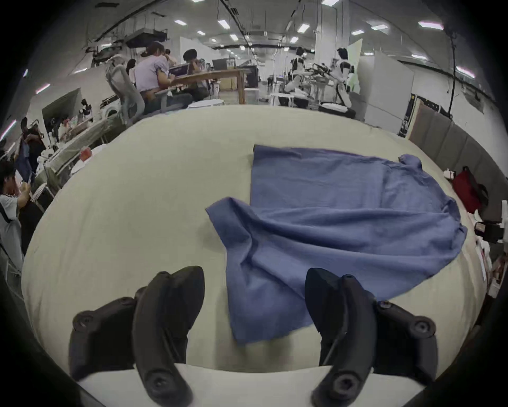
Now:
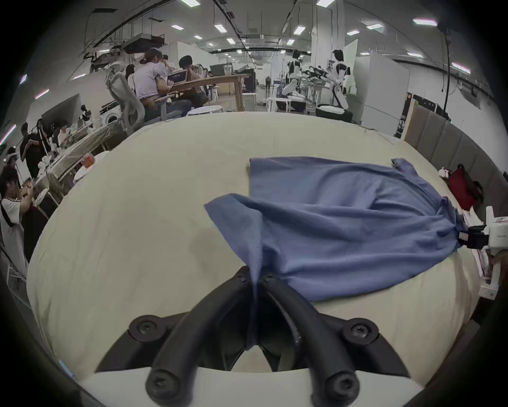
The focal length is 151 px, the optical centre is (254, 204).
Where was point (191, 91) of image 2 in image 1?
[192, 85]
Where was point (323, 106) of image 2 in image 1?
[326, 104]
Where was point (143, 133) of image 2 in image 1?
[141, 126]
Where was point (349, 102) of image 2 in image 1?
[353, 100]
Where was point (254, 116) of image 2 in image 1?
[256, 109]
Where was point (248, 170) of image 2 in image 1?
[250, 162]
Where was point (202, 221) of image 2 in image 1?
[196, 218]
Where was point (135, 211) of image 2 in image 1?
[125, 205]
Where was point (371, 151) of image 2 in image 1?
[377, 148]
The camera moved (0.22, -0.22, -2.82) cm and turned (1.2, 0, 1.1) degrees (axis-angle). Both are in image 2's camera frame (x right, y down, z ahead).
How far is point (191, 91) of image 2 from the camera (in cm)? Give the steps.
Same point in image 1: (192, 85)
Lens distortion: too large to triangulate
Estimated depth ≈ 178.9 cm
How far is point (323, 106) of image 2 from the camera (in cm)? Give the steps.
Same point in image 1: (326, 104)
Lens distortion: too large to triangulate
Estimated depth ≈ 224.6 cm
